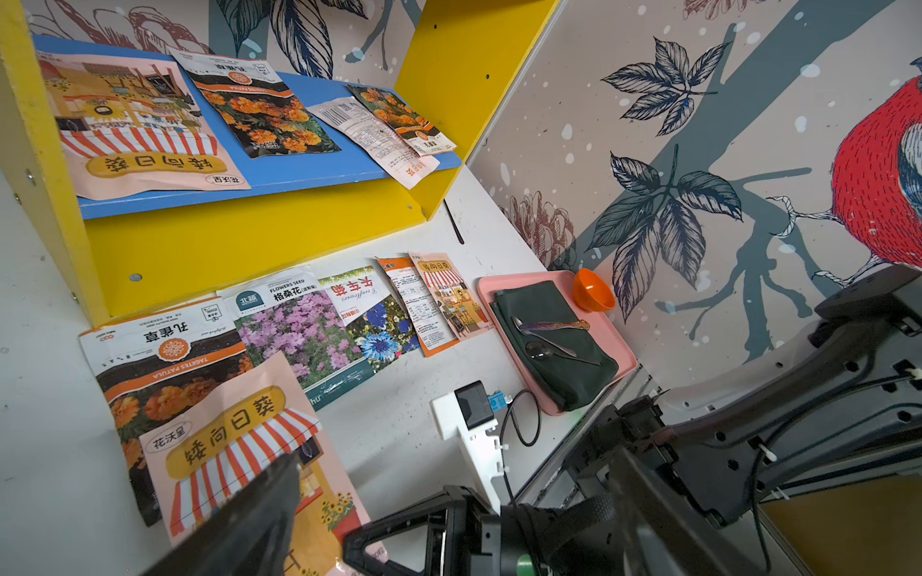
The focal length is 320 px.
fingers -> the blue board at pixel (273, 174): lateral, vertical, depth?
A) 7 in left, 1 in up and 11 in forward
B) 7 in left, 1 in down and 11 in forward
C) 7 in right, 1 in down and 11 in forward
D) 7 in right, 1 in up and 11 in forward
A
